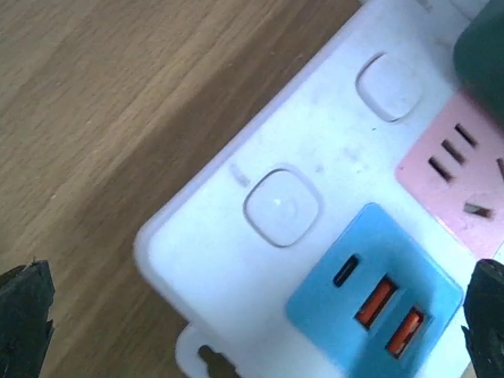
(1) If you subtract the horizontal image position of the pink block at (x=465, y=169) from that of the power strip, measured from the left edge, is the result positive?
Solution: No.
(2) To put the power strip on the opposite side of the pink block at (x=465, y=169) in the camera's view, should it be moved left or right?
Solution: Right.
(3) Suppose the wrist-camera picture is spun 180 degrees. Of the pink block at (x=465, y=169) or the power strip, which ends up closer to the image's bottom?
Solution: The pink block.
